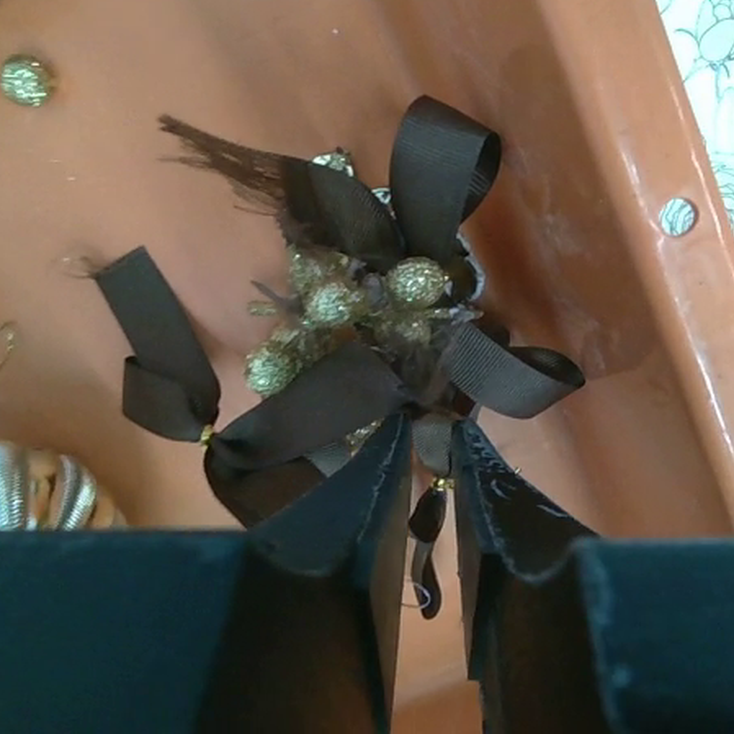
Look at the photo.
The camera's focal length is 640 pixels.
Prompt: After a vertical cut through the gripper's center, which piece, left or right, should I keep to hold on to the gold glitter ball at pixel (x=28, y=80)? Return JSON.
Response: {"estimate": "left"}

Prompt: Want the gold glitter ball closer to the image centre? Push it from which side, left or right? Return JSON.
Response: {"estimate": "left"}

